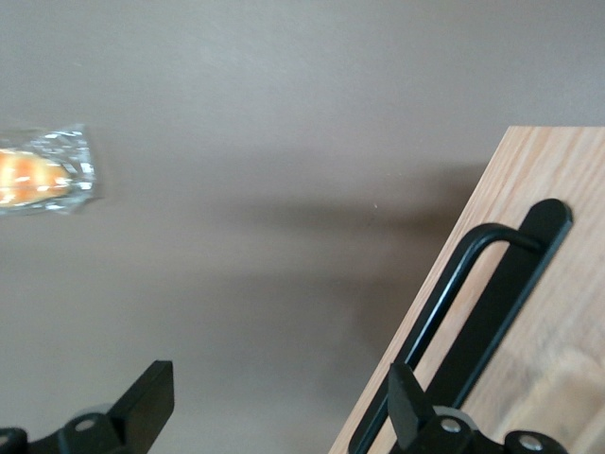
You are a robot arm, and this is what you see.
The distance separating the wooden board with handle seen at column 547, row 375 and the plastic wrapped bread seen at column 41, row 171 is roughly 46.6 centimetres.
